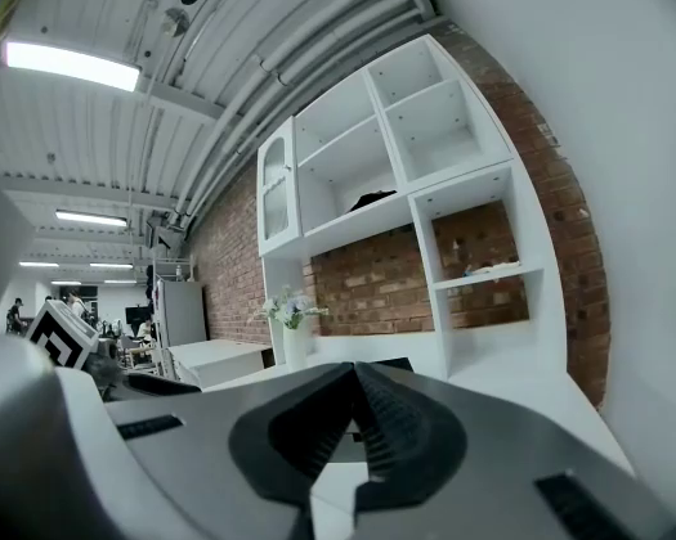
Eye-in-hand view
The spot at pixel (219, 336) from the spot at pixel (483, 138), distance?
(a) 1.9 metres (b) 2.7 metres
Answer:
b
What's the as-the-crow-flies distance from the spot at pixel (215, 135) to the spot at pixel (323, 320)?
(a) 7.4 metres (b) 3.6 metres (c) 1.7 metres (d) 0.8 metres
Answer:
c
Tell me how far into the scene the spot at pixel (215, 135) sits, measured from the camera.
(a) 1.3 metres (b) 0.9 metres
Answer:
a
Need depth of the spot at pixel (219, 336) from the camera.
(a) 3.5 metres (b) 2.0 metres
Answer:
b
Depth order question: does the spot at pixel (514, 318) come after the spot at pixel (323, 320) going away from the camera?
(a) Yes (b) No
Answer:
b
Compare the depth of the spot at pixel (204, 142) and the spot at pixel (483, 138); which is closer to the camera?
(a) the spot at pixel (204, 142) (b) the spot at pixel (483, 138)
Answer:
b
